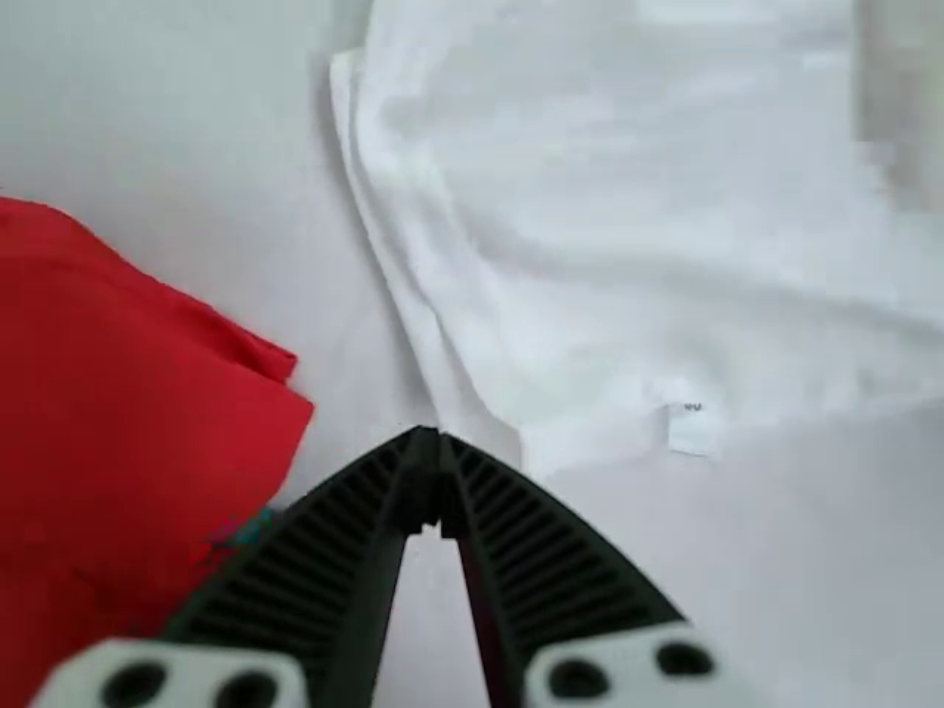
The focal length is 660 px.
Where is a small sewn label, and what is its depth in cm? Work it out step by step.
Pixel: (696, 427)
Endpoints: (668, 429), (722, 429)
Apparent span = 722 - 668 = 54 px
Physical span ≈ 1.6 cm
Depth = focal length × physical span / apparent span = 660 × 1.6 / 54 = 19.6 cm
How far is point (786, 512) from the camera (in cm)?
20.6
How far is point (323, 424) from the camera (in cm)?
20.4
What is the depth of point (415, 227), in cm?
18.6
